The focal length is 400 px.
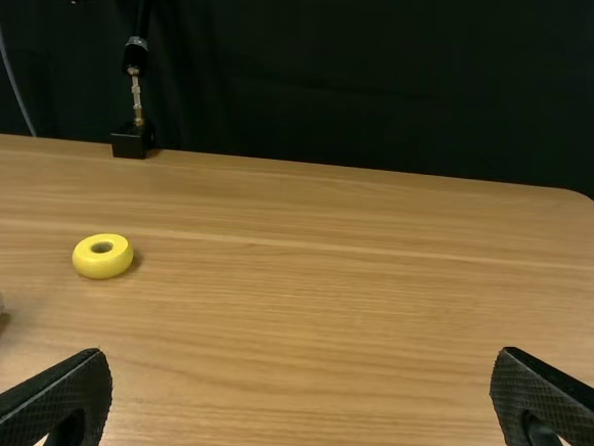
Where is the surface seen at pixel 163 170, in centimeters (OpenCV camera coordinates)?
(-18.4, -7.3, 54.7)

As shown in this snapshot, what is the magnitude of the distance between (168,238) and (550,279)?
1.314 feet

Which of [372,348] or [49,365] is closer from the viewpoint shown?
[49,365]

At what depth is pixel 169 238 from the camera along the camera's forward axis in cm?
40.8

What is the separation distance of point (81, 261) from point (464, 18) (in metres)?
0.626

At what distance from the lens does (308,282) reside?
368 millimetres

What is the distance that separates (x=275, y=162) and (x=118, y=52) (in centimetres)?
31.7

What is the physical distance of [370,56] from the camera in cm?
64.0

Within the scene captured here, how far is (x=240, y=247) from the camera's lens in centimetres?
40.8

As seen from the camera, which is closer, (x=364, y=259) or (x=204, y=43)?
(x=364, y=259)

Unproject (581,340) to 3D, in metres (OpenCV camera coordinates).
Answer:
(0.245, 0.101, 0.337)

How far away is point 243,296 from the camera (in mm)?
344

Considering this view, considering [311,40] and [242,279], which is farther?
[311,40]

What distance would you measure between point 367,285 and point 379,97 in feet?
1.348

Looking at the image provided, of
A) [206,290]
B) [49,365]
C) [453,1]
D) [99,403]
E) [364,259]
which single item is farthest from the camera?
[453,1]

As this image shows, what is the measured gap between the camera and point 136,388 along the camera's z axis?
0.256m

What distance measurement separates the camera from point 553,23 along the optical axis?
23.94 inches

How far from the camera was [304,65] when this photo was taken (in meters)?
0.650

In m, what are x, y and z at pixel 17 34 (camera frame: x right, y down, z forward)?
(-0.445, -0.302, 0.630)

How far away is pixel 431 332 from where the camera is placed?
32.7cm

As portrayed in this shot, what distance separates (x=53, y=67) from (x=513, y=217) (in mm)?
750

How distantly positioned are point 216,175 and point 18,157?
0.887 ft

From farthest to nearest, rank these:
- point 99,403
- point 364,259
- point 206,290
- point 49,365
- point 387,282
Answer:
point 364,259 → point 387,282 → point 206,290 → point 49,365 → point 99,403
